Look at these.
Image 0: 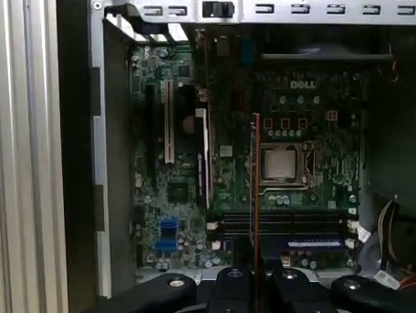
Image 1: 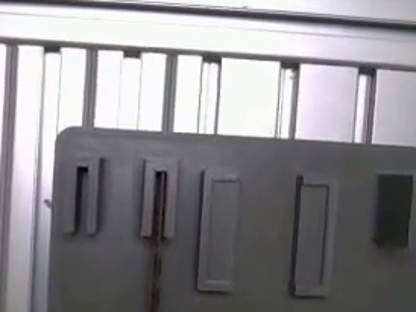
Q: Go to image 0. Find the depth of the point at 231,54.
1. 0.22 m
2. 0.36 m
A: 2
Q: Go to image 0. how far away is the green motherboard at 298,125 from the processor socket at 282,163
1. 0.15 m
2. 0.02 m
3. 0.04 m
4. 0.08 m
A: 3
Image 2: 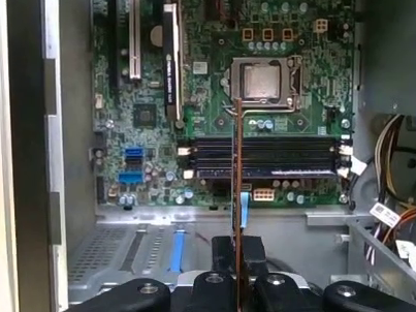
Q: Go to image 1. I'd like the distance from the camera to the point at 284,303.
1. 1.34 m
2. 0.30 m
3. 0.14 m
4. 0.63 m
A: 2
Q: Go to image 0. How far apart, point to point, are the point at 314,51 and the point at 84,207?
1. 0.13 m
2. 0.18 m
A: 2
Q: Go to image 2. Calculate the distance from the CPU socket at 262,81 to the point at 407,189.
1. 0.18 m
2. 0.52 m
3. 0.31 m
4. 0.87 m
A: 1
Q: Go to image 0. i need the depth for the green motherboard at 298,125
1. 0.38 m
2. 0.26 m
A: 1
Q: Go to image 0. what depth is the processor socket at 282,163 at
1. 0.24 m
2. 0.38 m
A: 2
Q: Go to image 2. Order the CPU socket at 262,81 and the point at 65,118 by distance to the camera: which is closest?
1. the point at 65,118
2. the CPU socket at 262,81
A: 1
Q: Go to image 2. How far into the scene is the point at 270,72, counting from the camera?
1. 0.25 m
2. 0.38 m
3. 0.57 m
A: 2
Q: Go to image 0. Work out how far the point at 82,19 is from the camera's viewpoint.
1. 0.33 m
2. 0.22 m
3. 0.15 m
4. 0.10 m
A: 2
